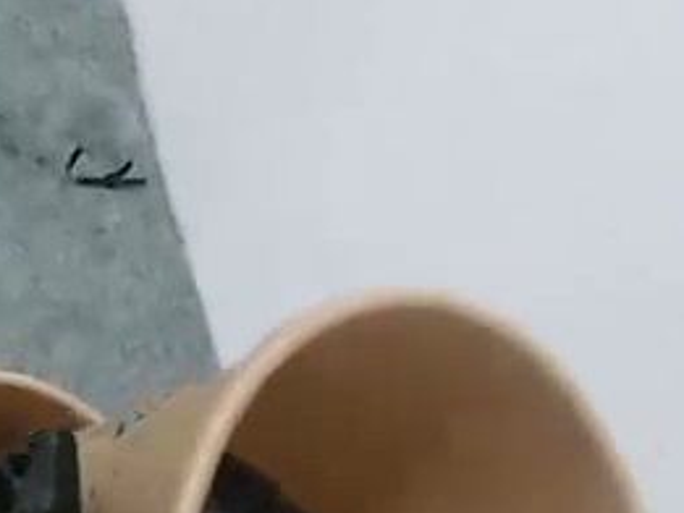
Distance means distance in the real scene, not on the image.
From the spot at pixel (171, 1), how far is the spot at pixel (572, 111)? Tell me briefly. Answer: approx 0.203 metres
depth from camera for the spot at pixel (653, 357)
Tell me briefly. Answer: The camera is 0.407 metres from the spot at pixel (653, 357).
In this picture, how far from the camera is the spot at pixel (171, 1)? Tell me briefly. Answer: 0.538 metres or so.
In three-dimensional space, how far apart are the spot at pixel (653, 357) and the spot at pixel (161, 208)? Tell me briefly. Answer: Looks like 0.215 metres.
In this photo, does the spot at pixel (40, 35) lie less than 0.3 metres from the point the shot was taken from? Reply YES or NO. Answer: NO.
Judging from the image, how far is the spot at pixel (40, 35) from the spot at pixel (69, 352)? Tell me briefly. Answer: Roughly 0.152 metres.
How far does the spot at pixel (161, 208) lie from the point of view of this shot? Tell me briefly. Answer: It's roughly 0.512 metres from the lens.
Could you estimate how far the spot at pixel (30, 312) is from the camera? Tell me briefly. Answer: Roughly 0.425 metres from the viewpoint.
